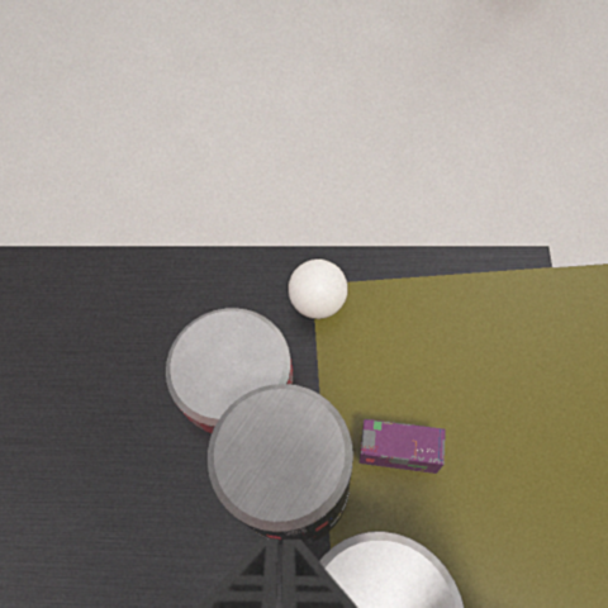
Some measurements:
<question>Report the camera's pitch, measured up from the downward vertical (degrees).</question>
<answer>26</answer>
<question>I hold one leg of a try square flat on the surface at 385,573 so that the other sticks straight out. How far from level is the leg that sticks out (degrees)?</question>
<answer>90</answer>
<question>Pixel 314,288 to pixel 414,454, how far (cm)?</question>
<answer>13</answer>
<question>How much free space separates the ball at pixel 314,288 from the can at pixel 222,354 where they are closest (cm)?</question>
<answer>2</answer>
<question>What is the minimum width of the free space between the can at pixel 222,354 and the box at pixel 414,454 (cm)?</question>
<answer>6</answer>
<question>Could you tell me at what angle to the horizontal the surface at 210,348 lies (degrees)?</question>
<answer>0</answer>
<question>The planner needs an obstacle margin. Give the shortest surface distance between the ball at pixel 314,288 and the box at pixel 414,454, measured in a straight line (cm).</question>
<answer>8</answer>
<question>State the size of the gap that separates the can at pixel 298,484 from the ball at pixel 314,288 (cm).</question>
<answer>8</answer>
